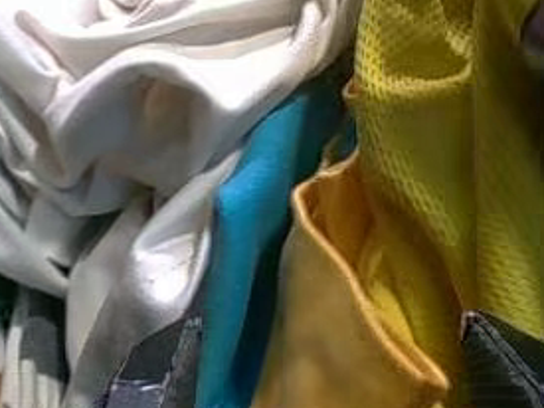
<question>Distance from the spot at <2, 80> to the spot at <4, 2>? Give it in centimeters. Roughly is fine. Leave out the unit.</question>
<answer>2</answer>
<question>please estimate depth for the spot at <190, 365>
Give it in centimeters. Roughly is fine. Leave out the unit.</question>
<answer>10</answer>
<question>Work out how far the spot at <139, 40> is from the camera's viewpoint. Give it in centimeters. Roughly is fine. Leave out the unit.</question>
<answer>18</answer>
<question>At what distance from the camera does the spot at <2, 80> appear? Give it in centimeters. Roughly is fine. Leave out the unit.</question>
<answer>18</answer>
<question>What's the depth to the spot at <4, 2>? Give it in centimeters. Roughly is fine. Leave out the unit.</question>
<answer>19</answer>
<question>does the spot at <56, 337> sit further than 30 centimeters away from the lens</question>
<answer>no</answer>
